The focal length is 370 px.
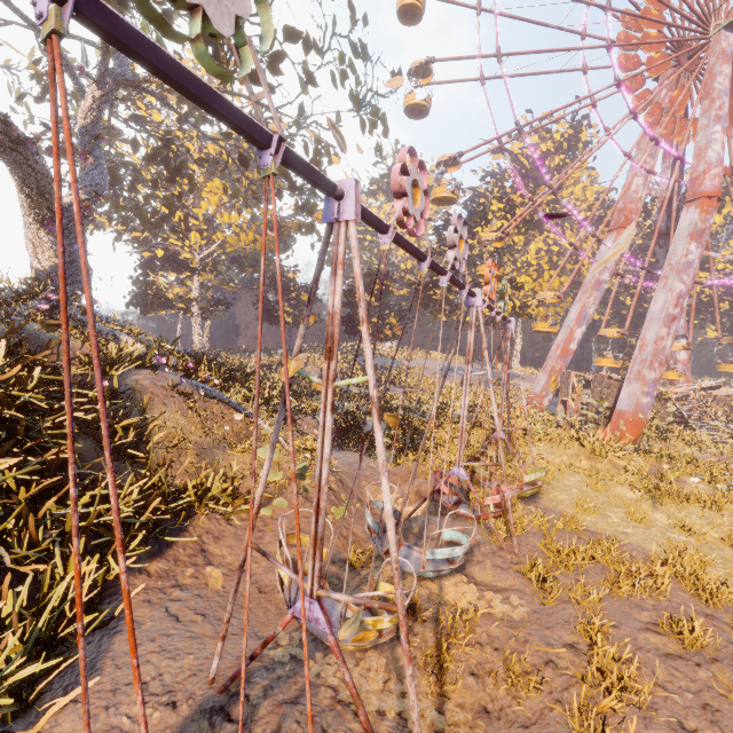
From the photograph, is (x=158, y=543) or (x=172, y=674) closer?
(x=172, y=674)

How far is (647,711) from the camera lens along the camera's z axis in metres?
4.92

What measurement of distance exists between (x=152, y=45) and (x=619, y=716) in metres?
8.36

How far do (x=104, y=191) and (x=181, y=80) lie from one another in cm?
1763

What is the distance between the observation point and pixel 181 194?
24.4 m

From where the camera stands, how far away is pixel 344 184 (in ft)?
12.3

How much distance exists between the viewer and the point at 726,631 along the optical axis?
6.59 m

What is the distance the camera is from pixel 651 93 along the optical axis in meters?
26.4

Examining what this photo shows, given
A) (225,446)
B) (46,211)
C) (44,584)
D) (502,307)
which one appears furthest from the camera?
(46,211)

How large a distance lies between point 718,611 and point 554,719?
4.85m

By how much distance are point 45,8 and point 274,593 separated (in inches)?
338

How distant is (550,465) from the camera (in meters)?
15.0

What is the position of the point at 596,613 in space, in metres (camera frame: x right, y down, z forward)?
(4.27, 4.59, 6.82)

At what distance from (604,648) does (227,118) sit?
26.9ft

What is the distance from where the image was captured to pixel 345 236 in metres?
3.80

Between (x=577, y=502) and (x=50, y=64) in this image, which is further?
(x=577, y=502)

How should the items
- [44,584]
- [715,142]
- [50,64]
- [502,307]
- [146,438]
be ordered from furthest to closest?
[715,142] > [502,307] > [146,438] > [44,584] > [50,64]

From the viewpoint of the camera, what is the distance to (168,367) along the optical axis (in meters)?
13.8

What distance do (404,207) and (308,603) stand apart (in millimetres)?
5065

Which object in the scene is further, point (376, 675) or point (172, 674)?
point (376, 675)

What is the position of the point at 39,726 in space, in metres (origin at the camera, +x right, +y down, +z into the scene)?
(-3.52, 3.88, 3.95)

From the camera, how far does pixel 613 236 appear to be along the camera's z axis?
93.5 feet

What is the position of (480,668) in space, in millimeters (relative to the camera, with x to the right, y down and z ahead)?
(1721, 4558, 5535)
